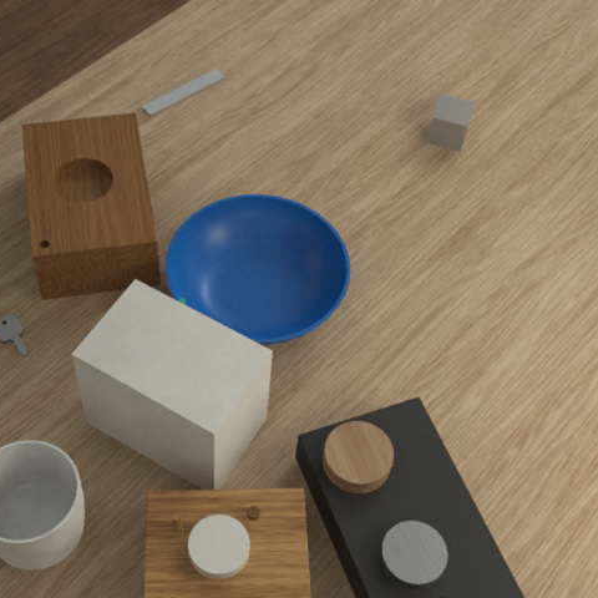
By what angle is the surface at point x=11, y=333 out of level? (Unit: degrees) 3
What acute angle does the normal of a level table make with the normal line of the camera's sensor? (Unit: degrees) 36
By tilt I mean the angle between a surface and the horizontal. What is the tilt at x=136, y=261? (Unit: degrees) 90
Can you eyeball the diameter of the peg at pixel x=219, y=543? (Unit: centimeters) 3.9
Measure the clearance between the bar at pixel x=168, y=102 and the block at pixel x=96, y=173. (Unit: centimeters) 5.0
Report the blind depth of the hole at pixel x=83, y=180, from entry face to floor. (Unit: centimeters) 1.1
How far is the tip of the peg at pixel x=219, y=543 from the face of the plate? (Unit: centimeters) 1.0
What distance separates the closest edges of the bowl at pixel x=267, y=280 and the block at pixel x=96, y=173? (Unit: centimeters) 0.6
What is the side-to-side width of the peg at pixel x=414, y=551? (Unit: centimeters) 4.2
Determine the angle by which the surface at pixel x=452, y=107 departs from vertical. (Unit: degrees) 90
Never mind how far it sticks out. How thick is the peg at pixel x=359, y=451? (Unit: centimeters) 4.6
